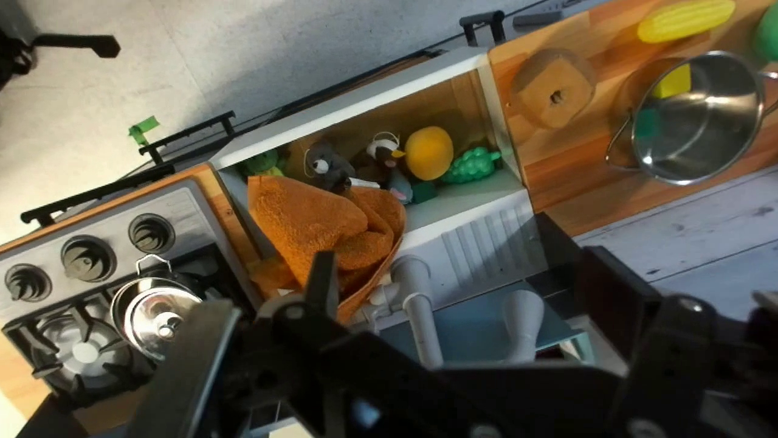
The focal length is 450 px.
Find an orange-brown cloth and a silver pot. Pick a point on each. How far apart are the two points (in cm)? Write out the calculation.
Orange-brown cloth: pixel (312, 221), depth ~ 42.5 cm
Silver pot: pixel (152, 303), depth ~ 45.6 cm
Difference across the image ~ 18.8 cm
Depth difference = 45.6 - 42.5 = 3.1 cm
Distance = sqrt(difference across the image**2 + depth difference**2) = sqrt(18.8**2 + 3.1**2) = 19.1 cm
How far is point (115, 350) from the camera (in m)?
0.50
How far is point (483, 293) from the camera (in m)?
0.53
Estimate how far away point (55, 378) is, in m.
0.51
